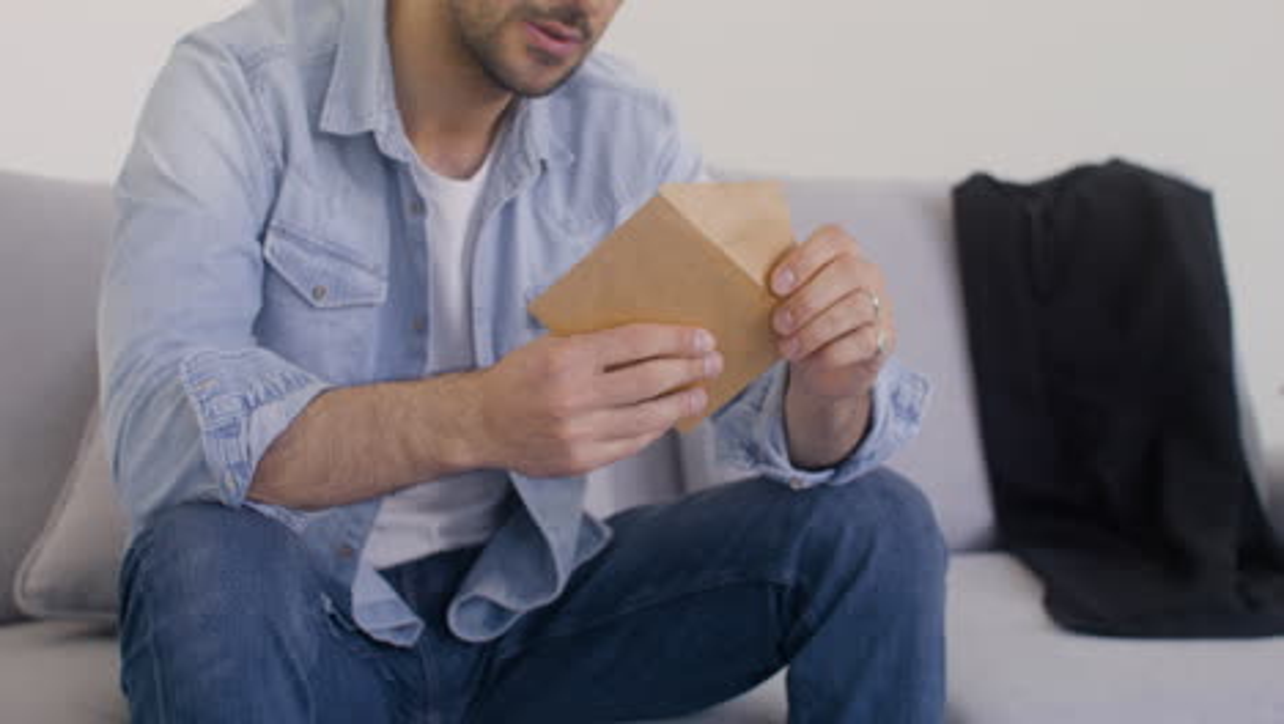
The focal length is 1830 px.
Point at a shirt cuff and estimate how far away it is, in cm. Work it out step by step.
Position in the image: (769, 442)
Edges: (717, 448), (925, 407)
Size in the image = sqrt((925 - 717)^2 + (448 - 407)^2) = 212 px
True size ≈ 15.5 cm
Distance from the camera = focal length * true size / size in the image = 1830 * 15.5 / 212 = 133.8 cm
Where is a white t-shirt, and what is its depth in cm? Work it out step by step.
Position in the image: (445, 352)
Edges: (434, 549), (456, 182)
Size in the image = sqrt((456 - 434)^2 + (549 - 182)^2) = 368 px
True size ≈ 27.8 cm
Distance from the camera = focal length * true size / size in the image = 1830 * 27.8 / 368 = 138.2 cm
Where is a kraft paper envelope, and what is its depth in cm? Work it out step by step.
Position in the image: (687, 275)
Edges: (530, 311), (791, 245)
Size in the image = sqrt((791 - 530)^2 + (311 - 245)^2) = 269 px
True size ≈ 17.0 cm
Distance from the camera = focal length * true size / size in the image = 1830 * 17.0 / 269 = 115.7 cm
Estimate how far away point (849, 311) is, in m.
1.204
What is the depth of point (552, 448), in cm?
115.5
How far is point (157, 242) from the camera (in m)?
1.213
